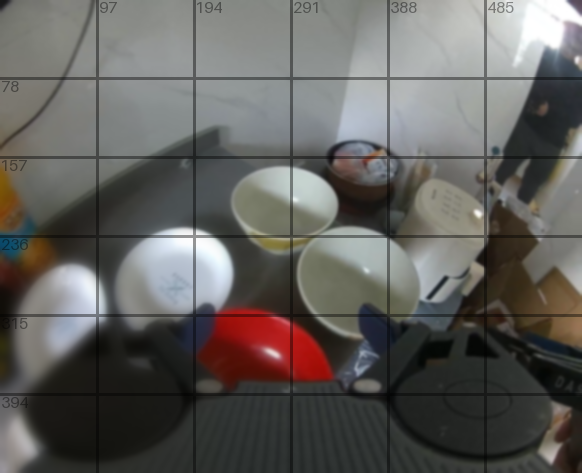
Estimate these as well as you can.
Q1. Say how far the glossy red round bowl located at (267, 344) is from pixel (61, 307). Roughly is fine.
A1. 34 cm.

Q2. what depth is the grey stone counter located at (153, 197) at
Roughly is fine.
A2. 47 cm.

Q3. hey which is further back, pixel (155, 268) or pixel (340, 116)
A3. Pixel (340, 116).

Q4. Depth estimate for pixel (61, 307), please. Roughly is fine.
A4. 31 cm.

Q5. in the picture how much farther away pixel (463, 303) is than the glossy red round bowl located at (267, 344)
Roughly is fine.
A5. 54 cm.

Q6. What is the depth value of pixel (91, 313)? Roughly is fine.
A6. 31 cm.

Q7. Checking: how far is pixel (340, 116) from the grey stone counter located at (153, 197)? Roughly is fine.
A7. 76 cm.

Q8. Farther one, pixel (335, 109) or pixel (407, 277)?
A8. Pixel (335, 109).

